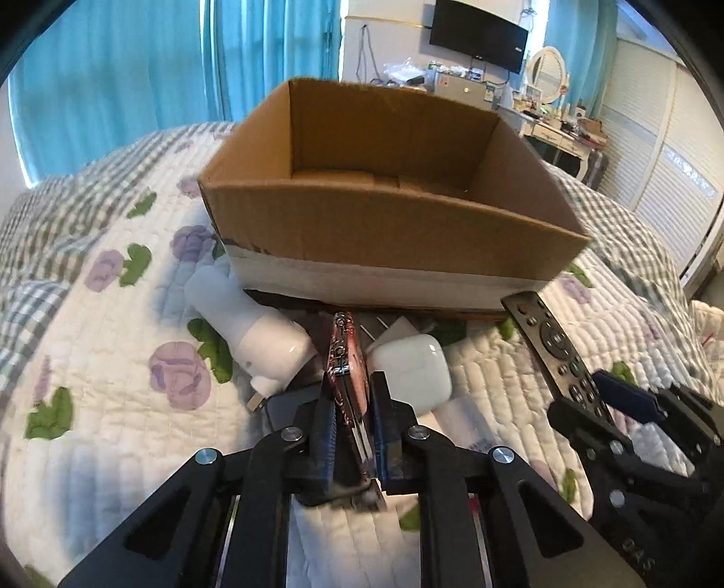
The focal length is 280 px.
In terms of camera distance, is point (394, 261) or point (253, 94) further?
point (253, 94)

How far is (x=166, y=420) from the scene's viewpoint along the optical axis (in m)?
0.127

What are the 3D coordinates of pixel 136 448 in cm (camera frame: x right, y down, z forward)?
(-12.0, 7.8, 10.6)

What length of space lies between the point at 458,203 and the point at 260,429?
6.37 inches

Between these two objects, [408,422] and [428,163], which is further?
[428,163]

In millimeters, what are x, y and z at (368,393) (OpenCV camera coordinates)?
(6, 32, 104)

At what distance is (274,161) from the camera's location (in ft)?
0.655

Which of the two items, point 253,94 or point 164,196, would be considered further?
point 253,94

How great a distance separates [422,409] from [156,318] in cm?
18.3

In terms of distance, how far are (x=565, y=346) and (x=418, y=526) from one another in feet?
0.455

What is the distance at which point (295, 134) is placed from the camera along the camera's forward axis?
235 millimetres

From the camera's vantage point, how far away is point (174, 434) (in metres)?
0.126

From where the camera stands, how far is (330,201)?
4.07 inches

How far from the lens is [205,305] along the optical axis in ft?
0.538

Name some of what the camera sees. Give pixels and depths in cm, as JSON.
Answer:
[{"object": "pink phone", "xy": [345, 362], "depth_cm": 9.7}, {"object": "white plug adapter", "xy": [254, 334], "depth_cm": 15.1}]

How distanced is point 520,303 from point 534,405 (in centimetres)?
8.9

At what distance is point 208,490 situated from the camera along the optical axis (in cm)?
5.2

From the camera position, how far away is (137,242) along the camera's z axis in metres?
0.183
